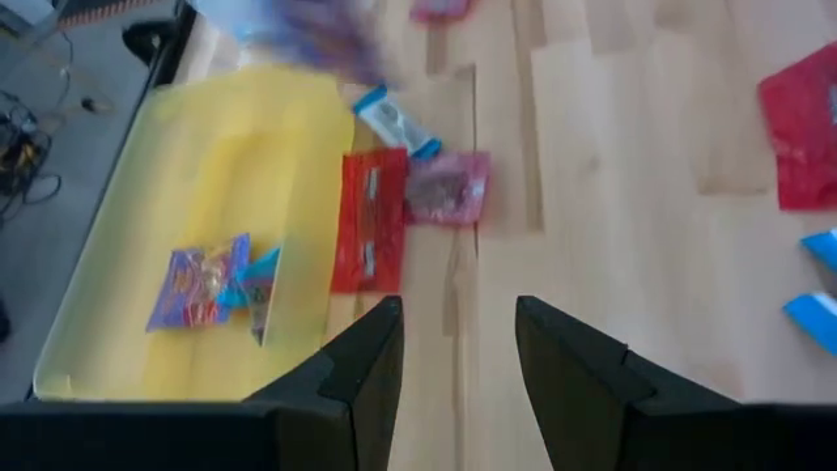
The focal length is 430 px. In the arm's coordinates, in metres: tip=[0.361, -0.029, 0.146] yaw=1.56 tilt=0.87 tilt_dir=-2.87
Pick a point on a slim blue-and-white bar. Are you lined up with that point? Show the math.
Slim blue-and-white bar: at (390, 123)
Spot straight below the gripper: (527, 390)
Gap right in the image ≈ -0.080 m
Gap up in the image ≈ 0.199 m
Image right, in the arm's axes = (cos(yaw), sin(yaw)) = (cos(1.56), sin(1.56)) = (0.011, 1.000)
Image up, in the arm's axes = (-sin(yaw), cos(yaw)) = (-1.000, 0.011)
Move = gap right · image right + gap up · image up = -0.080 · (0.011, 1.000) + 0.199 · (-1.000, 0.011) = (-0.200, -0.078) m
Target = tip + move = (0.361, -0.029) + (-0.200, -0.078) = (0.161, -0.107) m
Distance to move = √((-0.200)² + (-0.078)²) = 0.215 m
Lined up (within 0.02 m)? 0.215 ≥ 0.02, so no
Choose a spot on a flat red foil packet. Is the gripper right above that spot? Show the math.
Flat red foil packet: at (369, 219)
Spot straight below the gripper: (527, 390)
Gap right in the image ≈ -0.095 m
Gap up in the image ≈ 0.118 m
Image right, in the arm's axes = (cos(yaw), sin(yaw)) = (cos(1.56), sin(1.56)) = (0.011, 1.000)
Image up, in the arm's axes = (-sin(yaw), cos(yaw)) = (-1.000, 0.011)
Move = gap right · image right + gap up · image up = -0.095 · (0.011, 1.000) + 0.118 · (-1.000, 0.011) = (-0.119, -0.094) m
Target = tip + move = (0.361, -0.029) + (-0.119, -0.094) = (0.242, -0.123) m
Distance to move = √((-0.119)² + (-0.094)²) = 0.152 m
Lined up (within 0.02 m)? 0.152 ≥ 0.02, so no
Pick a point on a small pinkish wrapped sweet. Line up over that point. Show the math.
Small pinkish wrapped sweet: at (446, 187)
Spot straight below the gripper: (527, 390)
Gap right in the image ≈ -0.038 m
Gap up in the image ≈ 0.134 m
Image right, in the arm's axes = (cos(yaw), sin(yaw)) = (cos(1.56), sin(1.56)) = (0.011, 1.000)
Image up, in the arm's axes = (-sin(yaw), cos(yaw)) = (-1.000, 0.011)
Move = gap right · image right + gap up · image up = -0.038 · (0.011, 1.000) + 0.134 · (-1.000, 0.011) = (-0.134, -0.037) m
Target = tip + move = (0.361, -0.029) + (-0.134, -0.037) = (0.227, -0.066) m
Distance to move = √((-0.134)² + (-0.037)²) = 0.139 m
Already lined up (within 0.02 m)? 0.139 ≥ 0.02, so no
